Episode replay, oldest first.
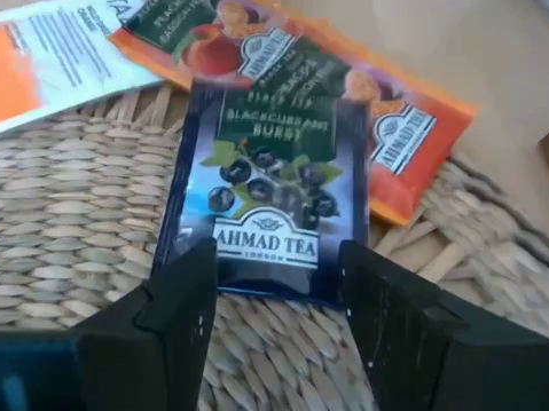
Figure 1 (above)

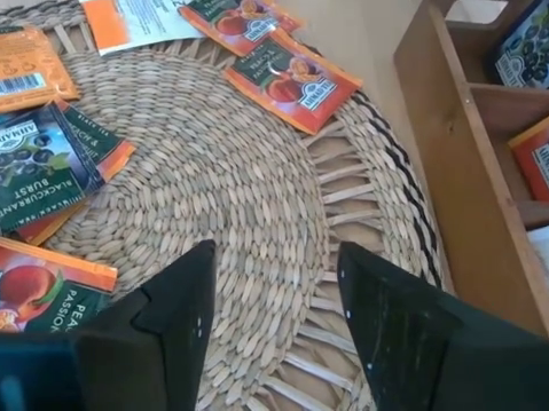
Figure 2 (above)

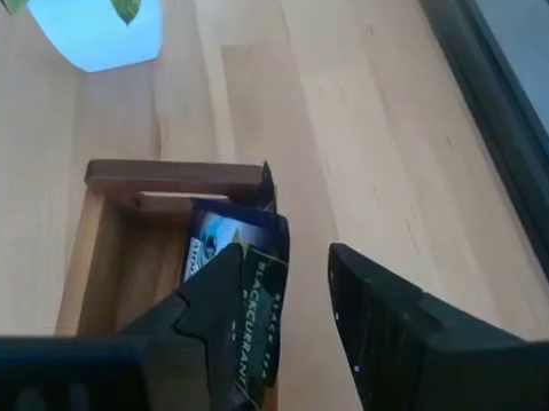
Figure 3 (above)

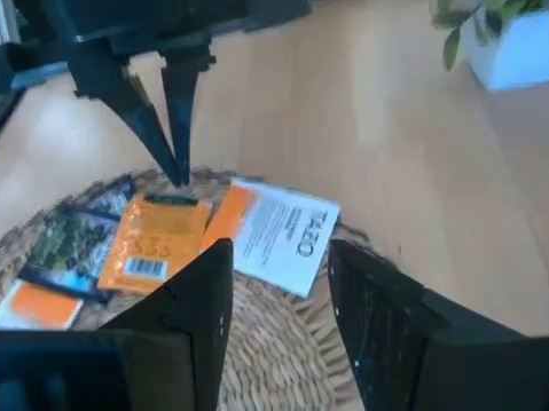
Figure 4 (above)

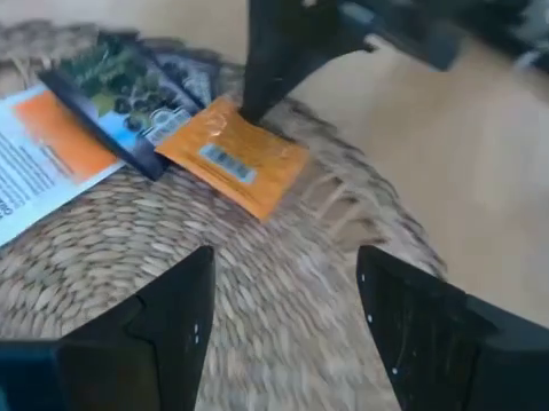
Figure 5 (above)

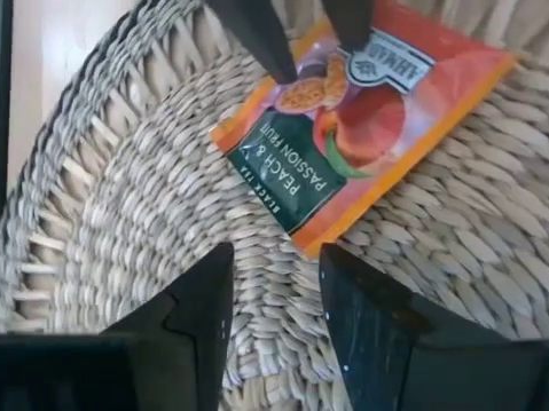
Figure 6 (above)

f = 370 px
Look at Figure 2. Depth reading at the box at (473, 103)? around 8.2in
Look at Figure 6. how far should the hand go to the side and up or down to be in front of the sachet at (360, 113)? right 1.0in, up 1.6in
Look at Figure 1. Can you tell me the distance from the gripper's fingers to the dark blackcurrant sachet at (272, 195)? around 1.0in
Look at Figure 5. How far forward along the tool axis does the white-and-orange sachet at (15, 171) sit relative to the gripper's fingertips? around 2.6in
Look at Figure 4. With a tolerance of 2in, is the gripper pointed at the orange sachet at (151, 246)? no
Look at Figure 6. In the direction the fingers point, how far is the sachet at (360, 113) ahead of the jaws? around 0.9in
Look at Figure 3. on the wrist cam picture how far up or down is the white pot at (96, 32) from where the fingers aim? up 2.8in
